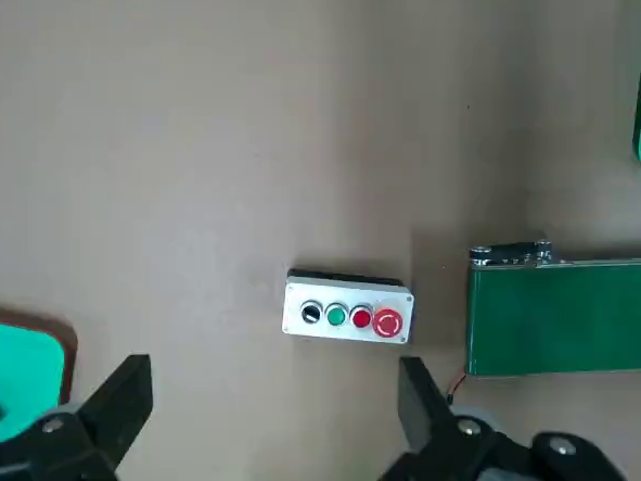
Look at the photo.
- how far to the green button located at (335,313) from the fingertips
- 40.1 cm
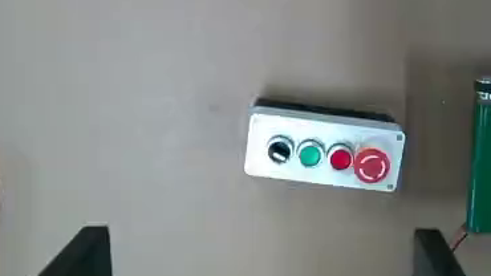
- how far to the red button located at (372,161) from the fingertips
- 40.5 cm
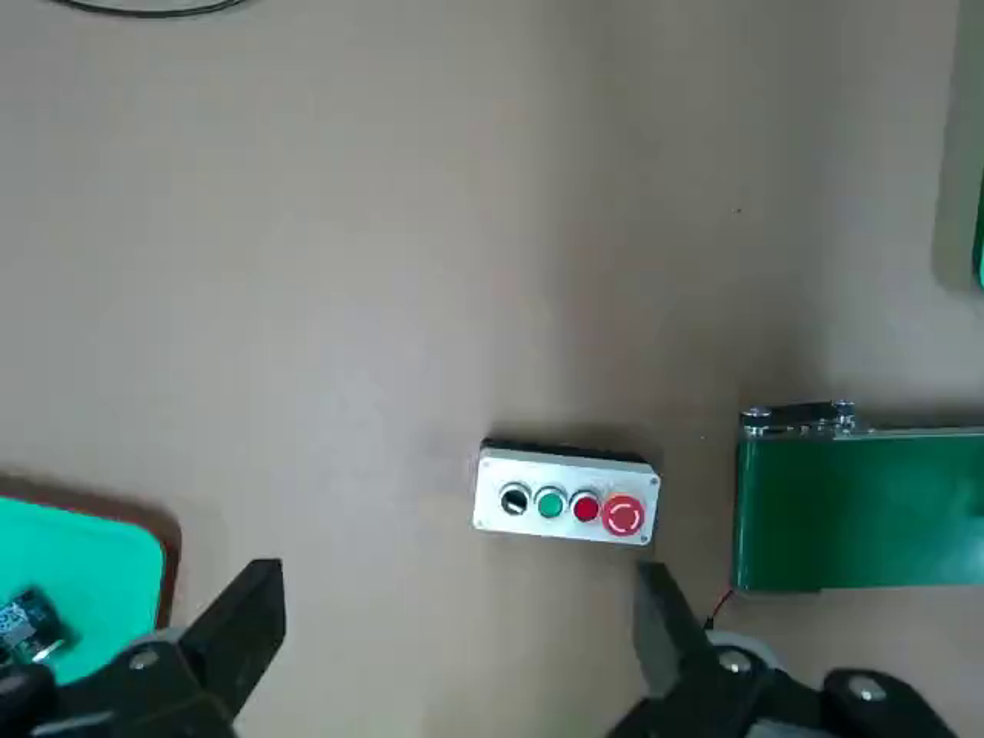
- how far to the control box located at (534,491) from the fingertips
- 40.4 cm
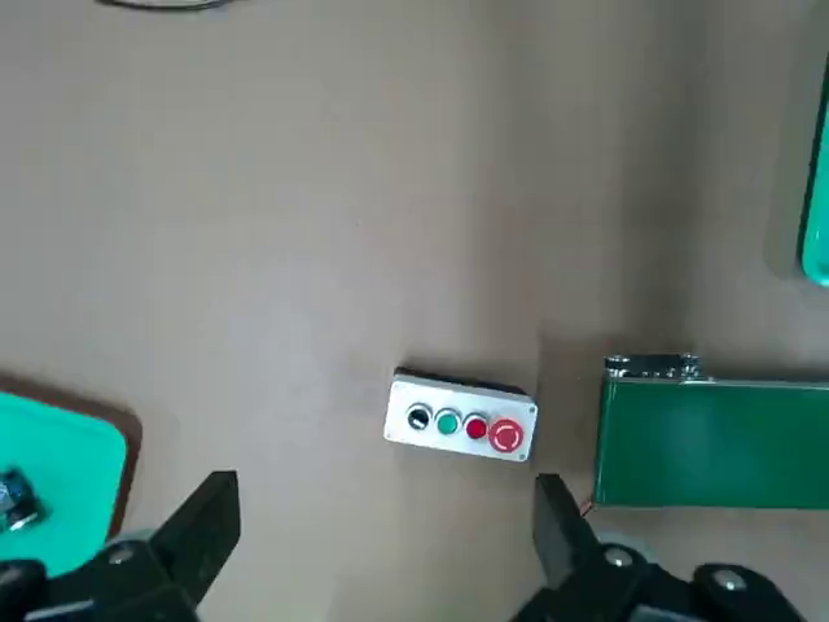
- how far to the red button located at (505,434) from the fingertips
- 42.6 cm
